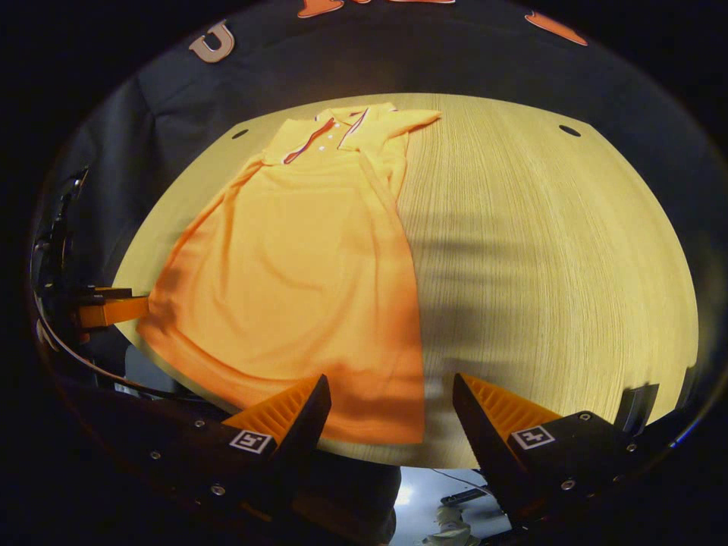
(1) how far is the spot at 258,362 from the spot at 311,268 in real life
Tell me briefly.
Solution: Just about 11 centimeters.
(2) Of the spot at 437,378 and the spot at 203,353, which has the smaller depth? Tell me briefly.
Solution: Closer: the spot at 437,378
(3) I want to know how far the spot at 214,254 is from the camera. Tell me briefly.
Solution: Close to 25 centimeters.
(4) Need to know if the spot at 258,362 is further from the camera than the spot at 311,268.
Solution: no
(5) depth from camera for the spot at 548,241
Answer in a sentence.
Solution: The camera is 18 centimeters from the spot at 548,241.
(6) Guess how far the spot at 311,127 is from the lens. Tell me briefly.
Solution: 37 centimeters.
